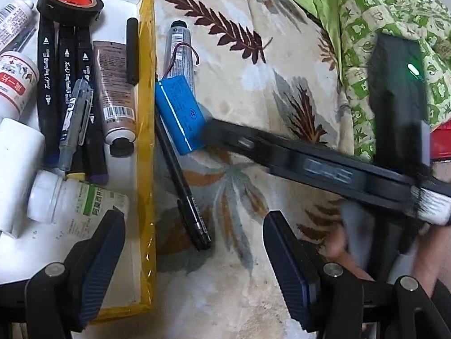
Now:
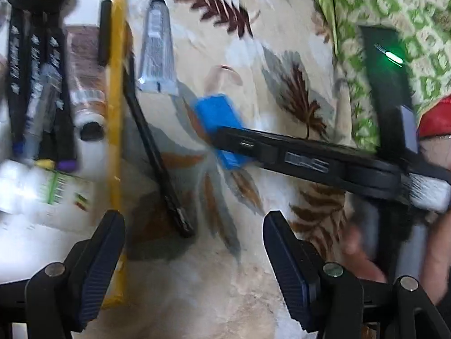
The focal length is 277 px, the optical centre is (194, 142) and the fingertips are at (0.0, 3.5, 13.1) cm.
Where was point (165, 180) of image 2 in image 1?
[187, 196]
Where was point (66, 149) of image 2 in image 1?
[97, 162]
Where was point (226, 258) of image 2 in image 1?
[239, 271]
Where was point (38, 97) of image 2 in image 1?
[71, 110]
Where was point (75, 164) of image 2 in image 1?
[106, 177]
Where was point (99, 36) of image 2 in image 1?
[127, 54]
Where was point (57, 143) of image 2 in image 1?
[89, 156]
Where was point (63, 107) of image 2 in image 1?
[94, 121]
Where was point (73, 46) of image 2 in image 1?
[102, 61]
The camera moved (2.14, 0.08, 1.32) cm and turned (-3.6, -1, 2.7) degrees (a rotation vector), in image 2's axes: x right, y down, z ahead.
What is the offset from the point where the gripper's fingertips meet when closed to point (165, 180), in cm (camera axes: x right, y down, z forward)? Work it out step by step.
Same point in image 1: (187, 196)
Lens distortion: small
Without the rotation = (187, 196) rotated by (3.6, 1, -2.7) degrees = (194, 178)
Parallax in x = 194 - 165 = 29 px
Pixels from centre = 194 - 194 = 0 px
Depth = (focal length * move right - pixels from centre * move ahead) / parallax = (277 * 2.14 - 0 * 1.32) / 29 = (592.78 - 0) / 29 = 592.78 / 29 = 20.4 cm
Right of the camera = (x - centre x) * depth / focal length = (165 - 194) * 20.4 / 277 = -2.1 cm
Down from the camera = (y - centre y) * depth / focal length = (180 - 142) * 20.4 / 277 = 2.8 cm
From the fingertips = (right, down, depth) - fingertips = (-2.1, 2.8, 20.4) - (0.0, 3.5, 13.1) = (-2.1, -0.7, 7.3) cm
Between the fingers? no
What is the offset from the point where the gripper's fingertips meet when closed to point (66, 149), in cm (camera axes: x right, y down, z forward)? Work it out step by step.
Same point in image 1: (97, 162)
Lens distortion: too large to triangulate
Depth: about 16.5 cm
Right of the camera: about -8.2 cm
Down from the camera: about 0.5 cm
From the fingertips = (right, down, depth) - fingertips = (-8.2, 0.5, 16.5) - (0.0, 3.5, 13.1) = (-8.2, -3.0, 3.4) cm
Between the fingers? no
